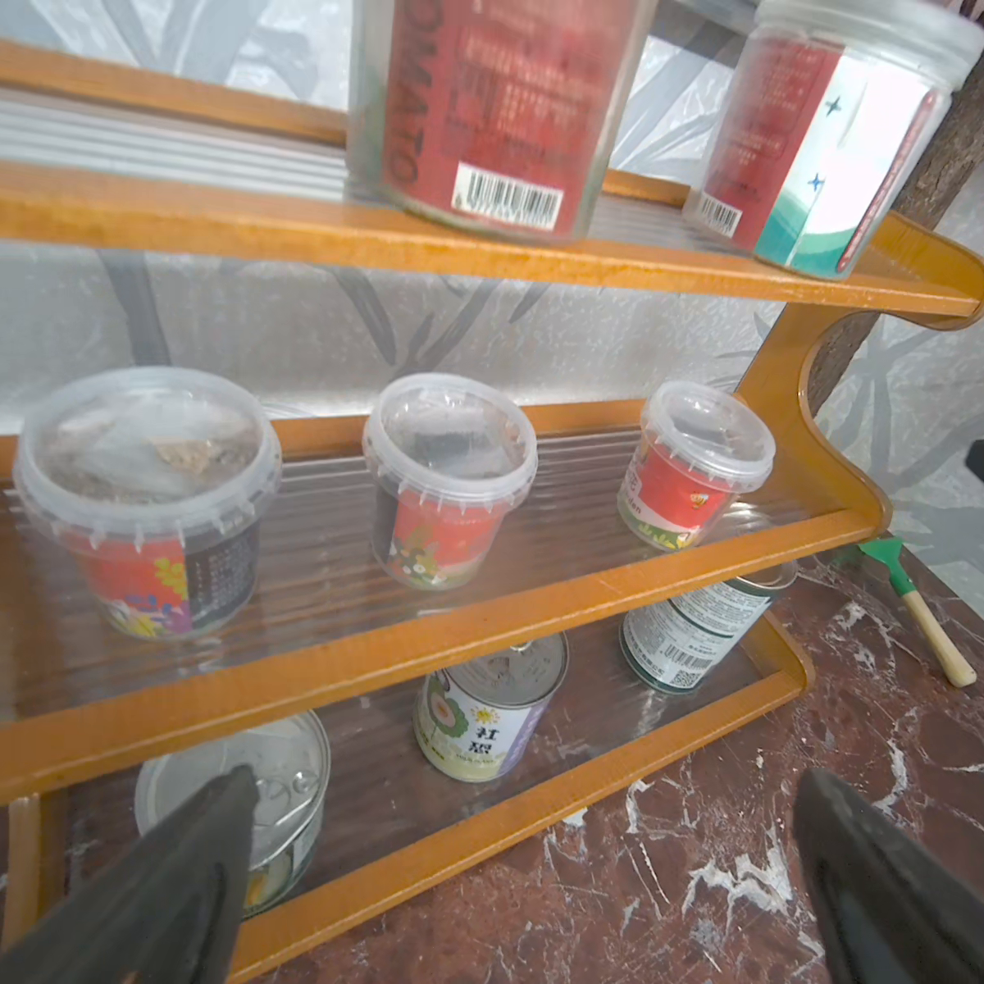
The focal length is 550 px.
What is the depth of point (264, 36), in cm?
36.2
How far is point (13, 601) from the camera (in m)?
0.189
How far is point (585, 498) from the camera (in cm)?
32.0
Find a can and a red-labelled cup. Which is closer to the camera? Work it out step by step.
Can: at (482, 702), depth ≈ 27.4 cm
Red-labelled cup: at (449, 439), depth ≈ 22.1 cm
Comparison: 22.1 < 27.4
Closer: red-labelled cup
